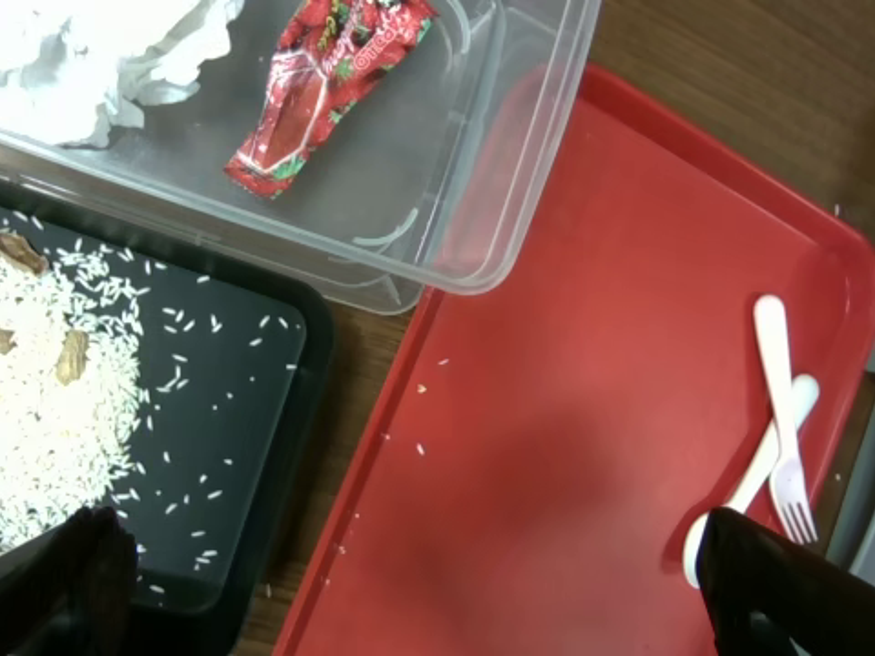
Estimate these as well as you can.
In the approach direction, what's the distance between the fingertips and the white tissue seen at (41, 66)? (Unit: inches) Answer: Along the tool axis, the white tissue seen at (41, 66) sits beyond the tool tip by 8.0 in.
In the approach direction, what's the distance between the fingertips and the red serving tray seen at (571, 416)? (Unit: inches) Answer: Along the tool axis, the red serving tray seen at (571, 416) sits beyond the tool tip by 8.6 in.
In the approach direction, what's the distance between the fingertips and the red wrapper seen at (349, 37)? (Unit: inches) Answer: Along the tool axis, the red wrapper seen at (349, 37) sits beyond the tool tip by 10.0 in.
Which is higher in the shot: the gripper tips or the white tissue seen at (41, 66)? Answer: The white tissue seen at (41, 66) is higher in the shot.
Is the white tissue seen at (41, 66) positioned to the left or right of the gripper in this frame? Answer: Relative to the end effector, the white tissue seen at (41, 66) falls on the left.
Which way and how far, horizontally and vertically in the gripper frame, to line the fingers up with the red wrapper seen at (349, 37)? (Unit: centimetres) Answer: The alignment correction needed for the red wrapper seen at (349, 37) in the gripper's frame is 3.3 cm to the left and 7.4 cm up.
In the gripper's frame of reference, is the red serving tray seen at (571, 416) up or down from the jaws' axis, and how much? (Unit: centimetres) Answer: The up/down move of the end effector in its own frame that lines it up with the red serving tray seen at (571, 416) is 12.6 cm down.
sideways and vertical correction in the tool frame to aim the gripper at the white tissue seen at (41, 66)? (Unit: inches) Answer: To center the white tissue seen at (41, 66) on the tool axis, the gripper moves 6.3 in to the left and 2.5 in up.
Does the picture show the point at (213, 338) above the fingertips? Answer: Yes.
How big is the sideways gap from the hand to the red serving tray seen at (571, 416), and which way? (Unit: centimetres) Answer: The side offset from the fingertips to the red serving tray seen at (571, 416) works out to 9.1 cm to the right.
